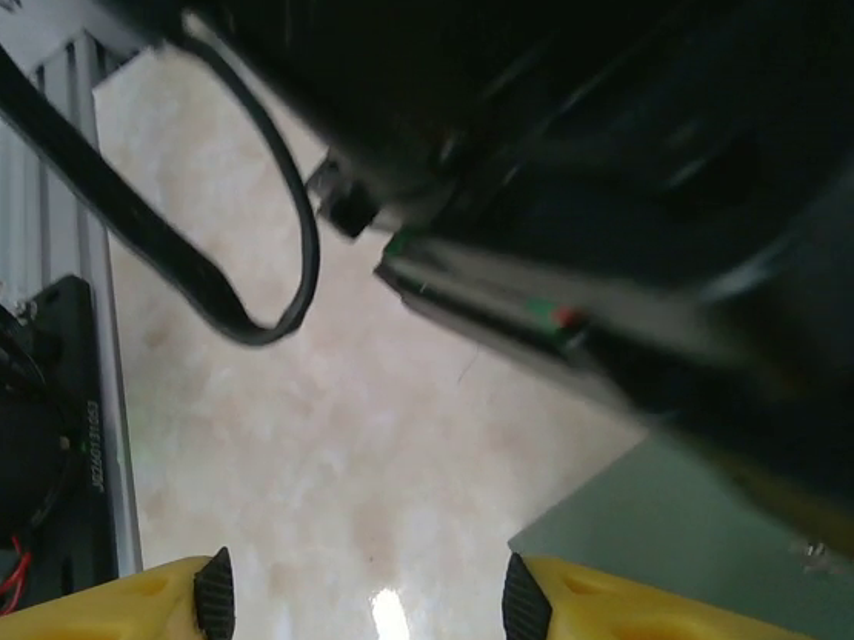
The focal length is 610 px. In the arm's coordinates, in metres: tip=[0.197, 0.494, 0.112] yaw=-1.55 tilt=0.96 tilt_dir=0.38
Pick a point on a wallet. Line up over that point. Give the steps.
Wallet: at (671, 531)
Spot straight below the gripper: (518, 608)
Gap right in the image ≈ 0.044 m
Gap up in the image ≈ 0.018 m
Image right, in the arm's axes = (cos(yaw), sin(yaw)) = (cos(-1.55), sin(-1.55)) = (0.021, -1.000)
Image up, in the arm's axes = (-sin(yaw), cos(yaw)) = (1.000, 0.021)
Move = gap right · image right + gap up · image up = 0.044 · (0.021, -1.000) + 0.018 · (1.000, 0.021) = (0.019, -0.044) m
Target = tip + move = (0.197, 0.494) + (0.019, -0.044) = (0.216, 0.450) m
Distance to move = √(0.019² + (-0.044)²) = 0.048 m
Lined up before moving (within 0.02 m)? 0.048 ≥ 0.02, so no
